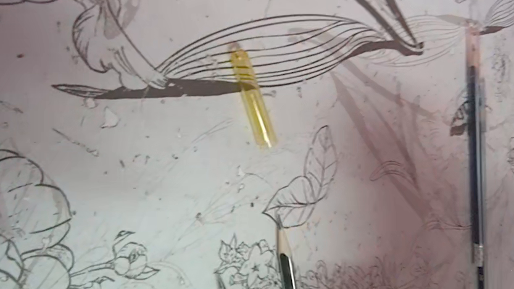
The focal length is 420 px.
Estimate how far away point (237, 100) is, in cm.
20.6
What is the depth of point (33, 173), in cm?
14.6
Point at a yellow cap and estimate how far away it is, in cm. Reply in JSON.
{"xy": [253, 96], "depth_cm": 21.1}
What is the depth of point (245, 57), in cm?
20.4
